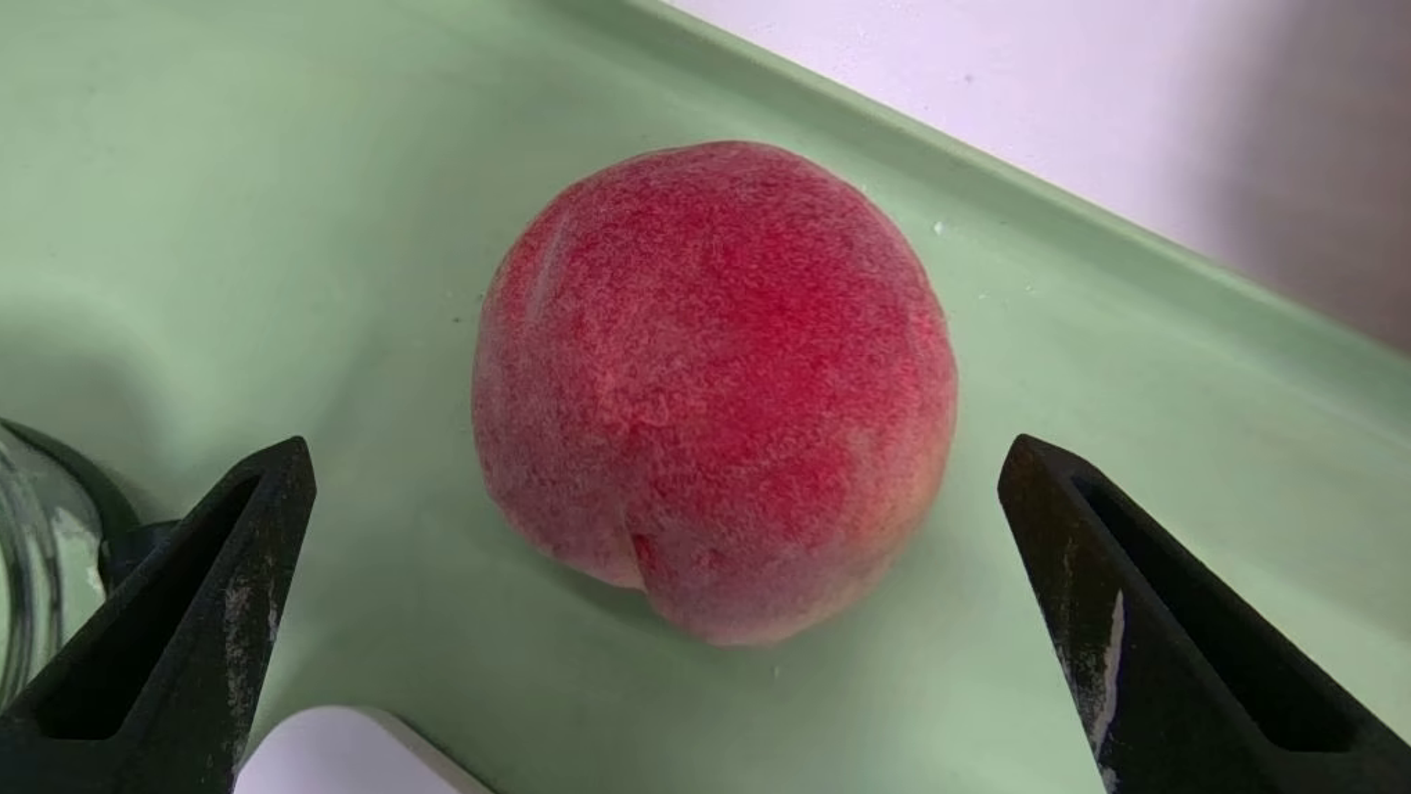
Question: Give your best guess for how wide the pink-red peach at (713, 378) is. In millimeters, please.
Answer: 69 mm

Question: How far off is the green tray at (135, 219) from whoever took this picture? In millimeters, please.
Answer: 190 mm

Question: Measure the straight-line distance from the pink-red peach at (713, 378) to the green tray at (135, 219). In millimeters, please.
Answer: 145 mm

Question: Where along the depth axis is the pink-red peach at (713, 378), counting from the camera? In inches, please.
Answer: 4.2 in

